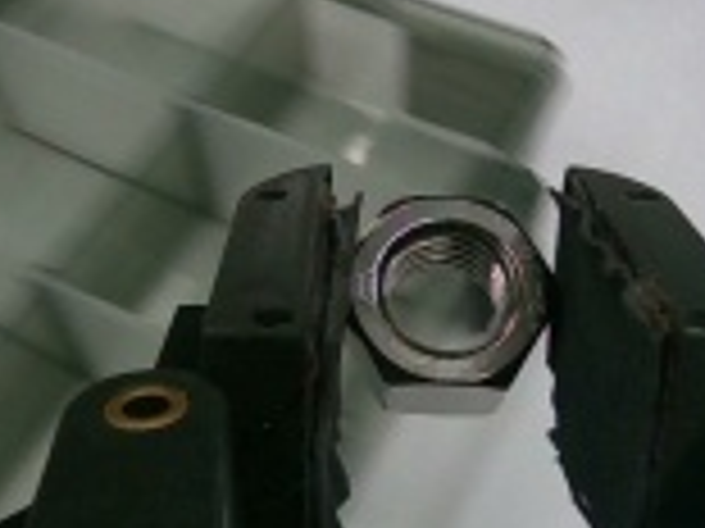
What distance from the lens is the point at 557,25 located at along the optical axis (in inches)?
10.65

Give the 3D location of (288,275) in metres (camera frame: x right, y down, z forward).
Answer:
(-0.005, 0.001, 0.082)

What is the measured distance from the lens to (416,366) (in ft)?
0.29

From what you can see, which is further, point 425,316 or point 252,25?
point 252,25

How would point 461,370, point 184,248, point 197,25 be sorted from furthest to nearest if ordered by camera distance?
point 197,25 → point 184,248 → point 461,370

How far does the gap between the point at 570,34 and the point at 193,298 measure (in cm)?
12.7

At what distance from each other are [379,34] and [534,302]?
5.99 inches

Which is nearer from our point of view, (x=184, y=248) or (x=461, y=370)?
(x=461, y=370)

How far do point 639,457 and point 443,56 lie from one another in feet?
0.53

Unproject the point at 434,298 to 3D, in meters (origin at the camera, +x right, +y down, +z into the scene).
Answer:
(0.008, 0.003, 0.092)

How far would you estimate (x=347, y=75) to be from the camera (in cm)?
24.6

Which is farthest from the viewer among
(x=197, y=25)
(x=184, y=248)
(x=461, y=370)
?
(x=197, y=25)

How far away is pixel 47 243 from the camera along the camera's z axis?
0.774ft

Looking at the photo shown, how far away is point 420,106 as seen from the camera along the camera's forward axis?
0.24 metres

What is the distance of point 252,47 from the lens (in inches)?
9.49

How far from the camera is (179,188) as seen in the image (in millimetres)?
233

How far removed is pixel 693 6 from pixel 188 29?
14.0cm

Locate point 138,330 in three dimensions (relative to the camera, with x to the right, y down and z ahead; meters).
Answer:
(-0.039, 0.012, 0.180)

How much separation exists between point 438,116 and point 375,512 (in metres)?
0.10

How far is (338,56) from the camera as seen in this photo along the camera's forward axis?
243 mm

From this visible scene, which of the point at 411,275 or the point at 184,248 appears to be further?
the point at 184,248

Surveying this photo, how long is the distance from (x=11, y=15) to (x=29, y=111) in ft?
0.08

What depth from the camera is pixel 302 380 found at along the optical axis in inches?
3.05
